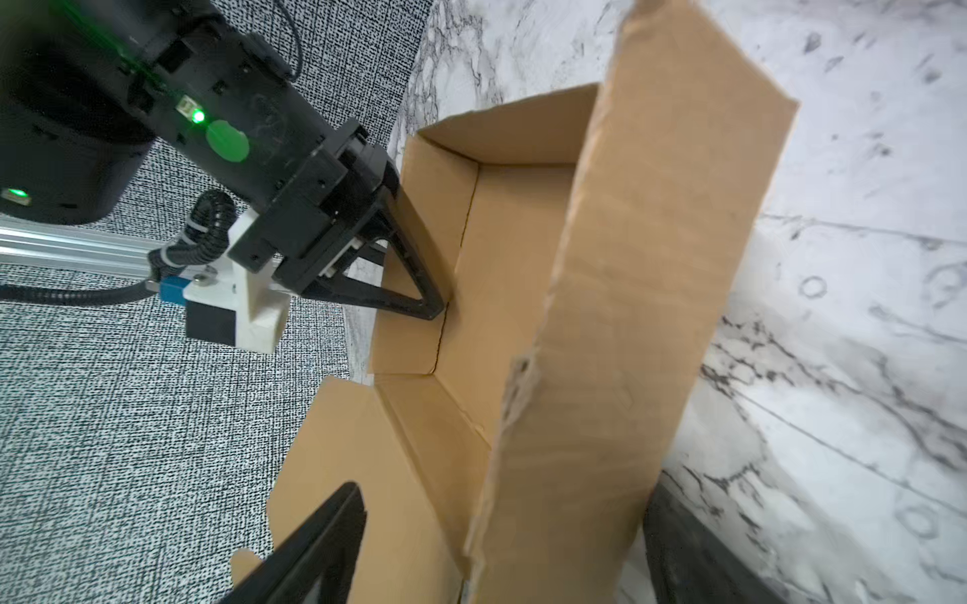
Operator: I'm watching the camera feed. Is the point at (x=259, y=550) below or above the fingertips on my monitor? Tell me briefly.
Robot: The point at (x=259, y=550) appears below the fingertips in the 2D image.
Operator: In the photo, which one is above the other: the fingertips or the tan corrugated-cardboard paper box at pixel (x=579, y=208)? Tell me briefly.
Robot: The tan corrugated-cardboard paper box at pixel (x=579, y=208) appears above the fingertips in the photo.
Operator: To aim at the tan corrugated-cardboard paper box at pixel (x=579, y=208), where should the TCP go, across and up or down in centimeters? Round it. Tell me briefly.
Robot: Shift it 1 cm to the right and 8 cm up.
